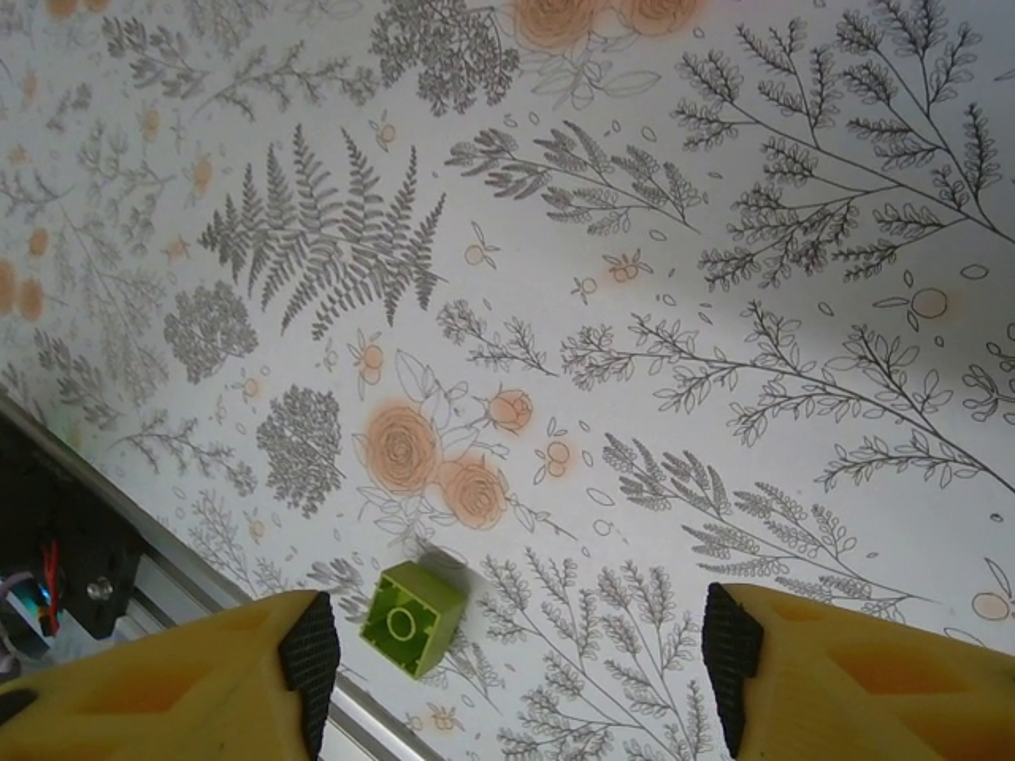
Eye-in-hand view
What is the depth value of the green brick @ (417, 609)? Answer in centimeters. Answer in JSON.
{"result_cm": 24.8}

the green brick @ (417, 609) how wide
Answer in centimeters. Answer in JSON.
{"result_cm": 3.6}

